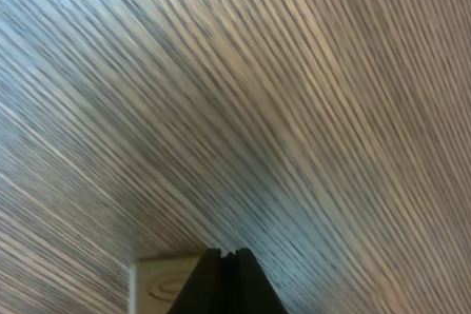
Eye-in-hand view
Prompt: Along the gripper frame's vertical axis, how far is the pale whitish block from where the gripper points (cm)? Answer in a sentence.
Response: According to the wrist camera, the pale whitish block sits relative to the claw's center line at 1.9cm down.

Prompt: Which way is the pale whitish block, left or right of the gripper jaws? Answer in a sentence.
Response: The side of the gripper that the pale whitish block is on is the left.

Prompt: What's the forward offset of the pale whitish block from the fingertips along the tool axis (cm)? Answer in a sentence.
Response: In the pointing direction, the distance still to close between the jaws and the pale whitish block is 1.4cm.

